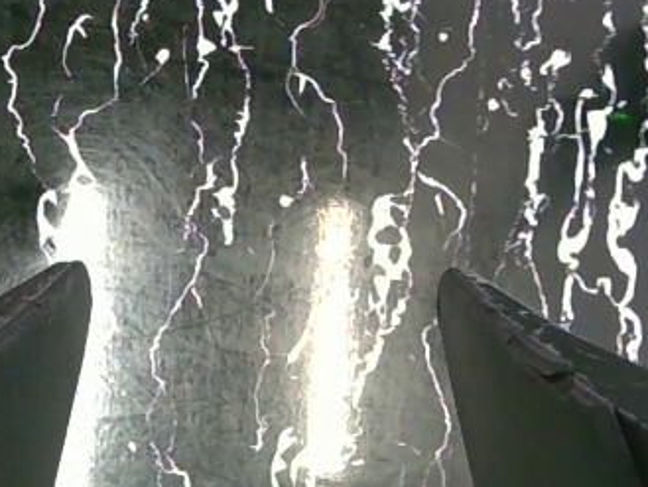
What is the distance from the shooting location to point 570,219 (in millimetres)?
462

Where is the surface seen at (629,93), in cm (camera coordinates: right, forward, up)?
(18.7, 47.6, 9.2)

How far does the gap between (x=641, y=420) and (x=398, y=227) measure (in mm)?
328

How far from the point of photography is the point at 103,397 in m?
0.339

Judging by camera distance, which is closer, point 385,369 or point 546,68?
point 385,369

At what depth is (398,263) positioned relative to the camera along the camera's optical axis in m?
0.407

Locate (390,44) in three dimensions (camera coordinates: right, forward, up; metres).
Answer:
(0.034, 0.392, 0.103)

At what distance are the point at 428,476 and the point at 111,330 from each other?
0.196 meters

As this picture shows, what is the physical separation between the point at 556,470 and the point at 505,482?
0.94 inches

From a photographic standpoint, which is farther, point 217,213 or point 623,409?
point 217,213

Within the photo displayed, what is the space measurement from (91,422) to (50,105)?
13.9 cm

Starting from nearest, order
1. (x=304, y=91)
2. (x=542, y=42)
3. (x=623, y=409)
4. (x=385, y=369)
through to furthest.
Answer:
(x=623, y=409) < (x=304, y=91) < (x=385, y=369) < (x=542, y=42)

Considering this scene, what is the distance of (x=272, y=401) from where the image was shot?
38.0cm

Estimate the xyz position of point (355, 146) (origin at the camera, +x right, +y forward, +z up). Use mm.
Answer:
(15, 388, 49)

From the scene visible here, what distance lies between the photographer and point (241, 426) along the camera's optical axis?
0.373m

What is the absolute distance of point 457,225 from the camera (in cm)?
42.4

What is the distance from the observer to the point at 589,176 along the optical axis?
0.467 meters

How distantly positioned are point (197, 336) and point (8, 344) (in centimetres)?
25.9

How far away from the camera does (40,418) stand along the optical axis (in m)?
0.117

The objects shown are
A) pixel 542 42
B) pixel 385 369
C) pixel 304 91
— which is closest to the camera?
pixel 304 91

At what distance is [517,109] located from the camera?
0.436 meters

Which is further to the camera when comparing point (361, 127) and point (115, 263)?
point (361, 127)
